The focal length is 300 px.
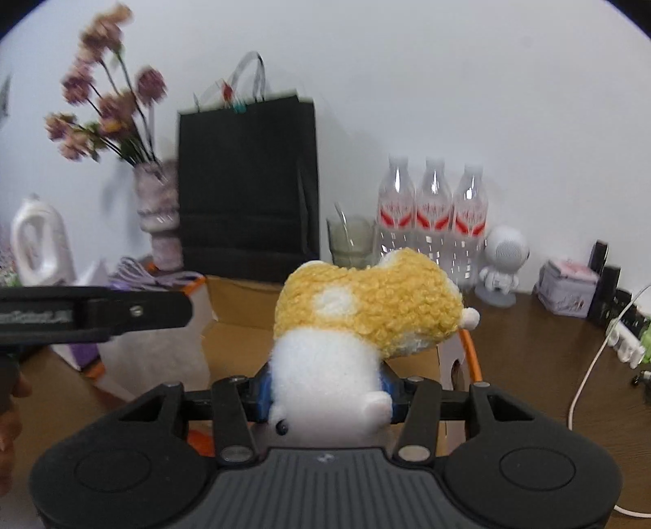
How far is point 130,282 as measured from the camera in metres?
0.522

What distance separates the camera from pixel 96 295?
92 millimetres

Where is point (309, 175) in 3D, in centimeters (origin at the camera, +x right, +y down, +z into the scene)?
(-3.0, -19.6, 48.1)

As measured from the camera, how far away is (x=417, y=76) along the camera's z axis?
0.406 m

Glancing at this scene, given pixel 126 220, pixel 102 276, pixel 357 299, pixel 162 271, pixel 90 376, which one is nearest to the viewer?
pixel 357 299

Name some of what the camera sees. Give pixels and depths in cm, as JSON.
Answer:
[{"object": "cardboard box", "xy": [240, 301], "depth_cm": 40.1}]

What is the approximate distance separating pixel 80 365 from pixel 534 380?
59.7 cm

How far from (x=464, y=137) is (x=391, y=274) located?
0.443 m

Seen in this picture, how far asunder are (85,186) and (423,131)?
3.342 ft

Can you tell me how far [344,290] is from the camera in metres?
0.138

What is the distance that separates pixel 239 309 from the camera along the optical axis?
407mm

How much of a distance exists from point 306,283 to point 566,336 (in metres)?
0.468

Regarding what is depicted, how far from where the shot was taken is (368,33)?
386 mm

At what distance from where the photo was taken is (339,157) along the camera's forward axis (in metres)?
0.515

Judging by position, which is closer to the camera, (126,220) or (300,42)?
(300,42)

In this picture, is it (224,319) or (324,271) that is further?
(224,319)

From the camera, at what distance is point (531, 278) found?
506 millimetres

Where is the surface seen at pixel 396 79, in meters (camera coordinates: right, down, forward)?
(0.120, -0.368, 0.419)
